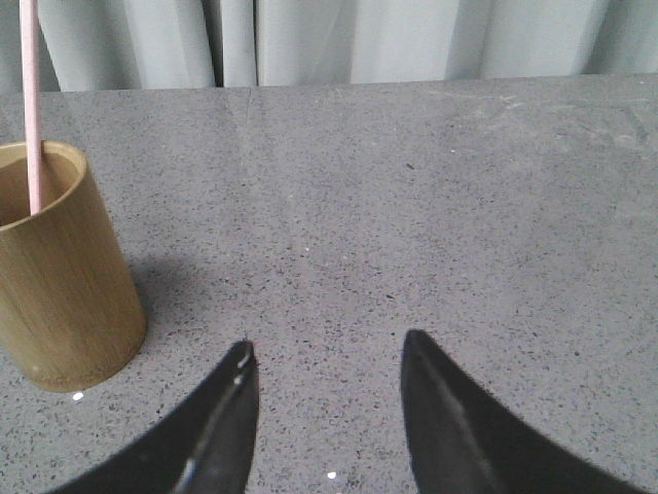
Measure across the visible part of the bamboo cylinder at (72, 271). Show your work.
Actual size ~ 14.4 cm
Opposite edges: (72, 146), (72, 390)
Apparent size = 390 - 146 = 244 px
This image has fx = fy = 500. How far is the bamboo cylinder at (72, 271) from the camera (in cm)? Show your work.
Distance = focal length * actual size / apparent size = 500 * 14.4 / 244 = 29.5 cm
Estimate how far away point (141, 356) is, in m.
0.33
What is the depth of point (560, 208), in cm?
44.3
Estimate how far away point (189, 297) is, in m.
0.37
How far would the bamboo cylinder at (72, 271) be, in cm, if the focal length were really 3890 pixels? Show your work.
Distance = focal length * actual size / apparent size = 3890 * 14.4 / 244 = 229.6 cm
